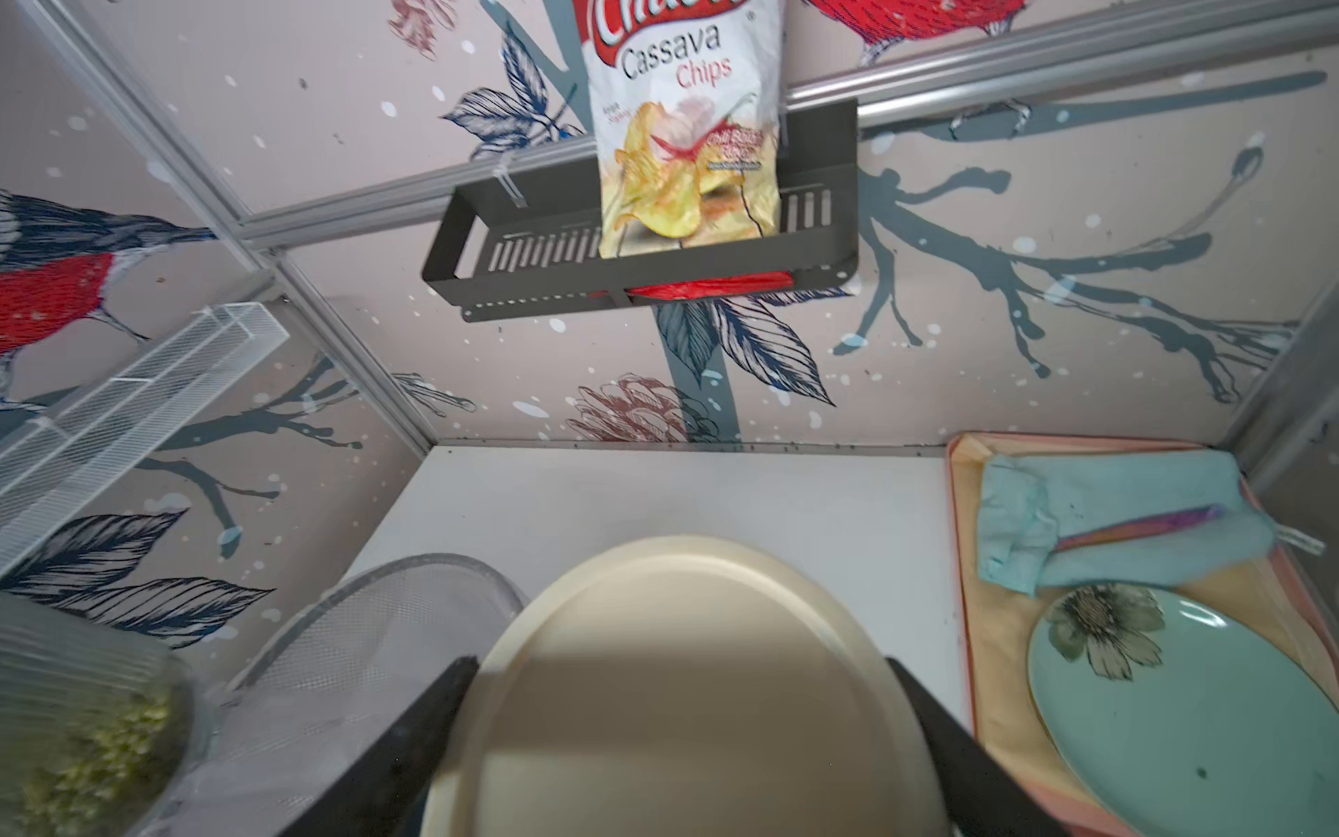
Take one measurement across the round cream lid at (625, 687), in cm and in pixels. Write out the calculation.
Real size ≈ 7.5 cm
Edge pixels: (471, 687), (899, 687)
Apparent size = 899 - 471 = 428 px
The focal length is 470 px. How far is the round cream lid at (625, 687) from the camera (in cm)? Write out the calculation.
Depth = focal length · real size / apparent size = 470 · 7.5 / 428 = 8.2 cm
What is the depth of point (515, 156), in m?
0.479
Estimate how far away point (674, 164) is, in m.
0.375
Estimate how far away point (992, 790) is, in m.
0.061
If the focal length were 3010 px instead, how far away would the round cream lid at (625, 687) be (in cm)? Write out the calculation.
Depth = focal length · real size / apparent size = 3010 · 7.5 / 428 = 52.7 cm
